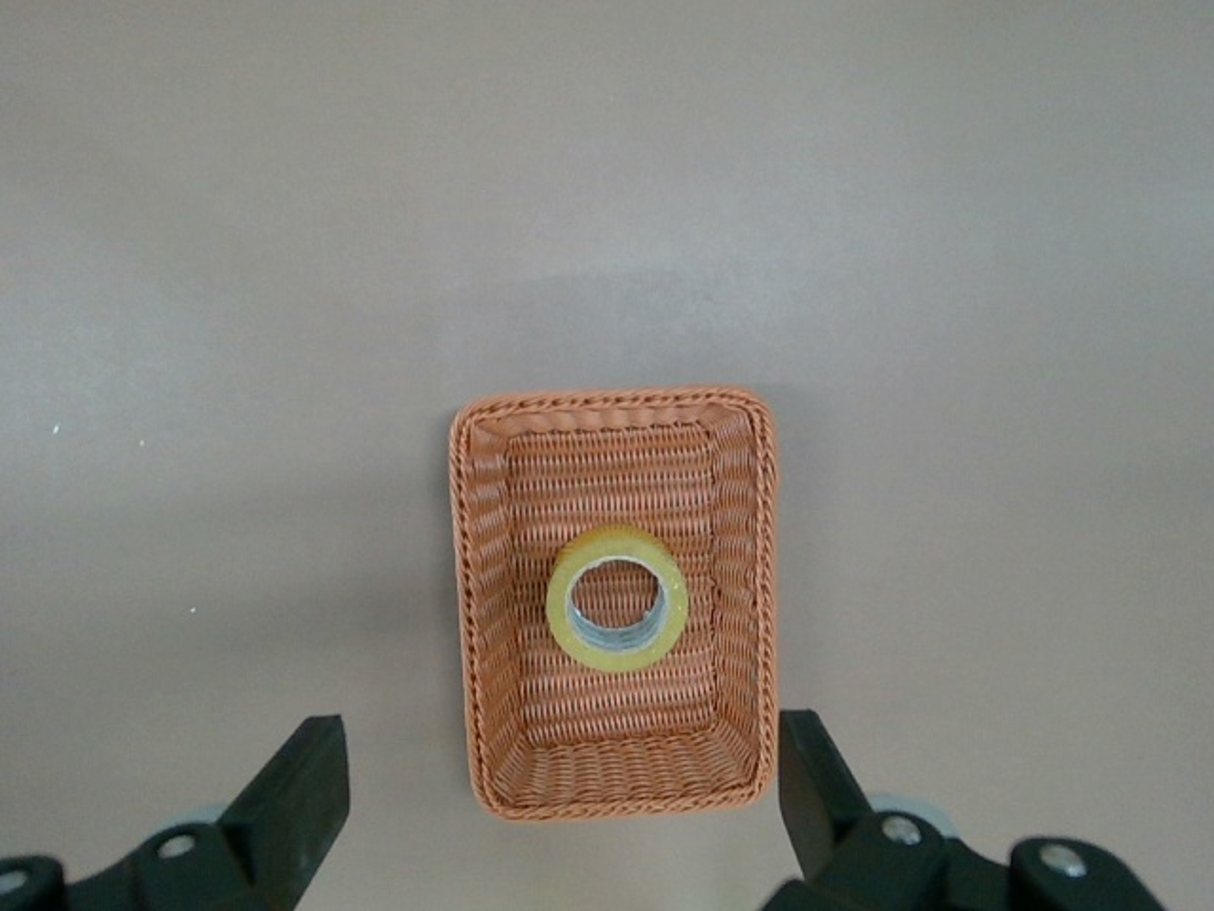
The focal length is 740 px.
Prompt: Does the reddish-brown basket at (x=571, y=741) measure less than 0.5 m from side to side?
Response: Yes

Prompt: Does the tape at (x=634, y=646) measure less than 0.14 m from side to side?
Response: Yes

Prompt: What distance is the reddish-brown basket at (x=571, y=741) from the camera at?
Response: 0.639 m

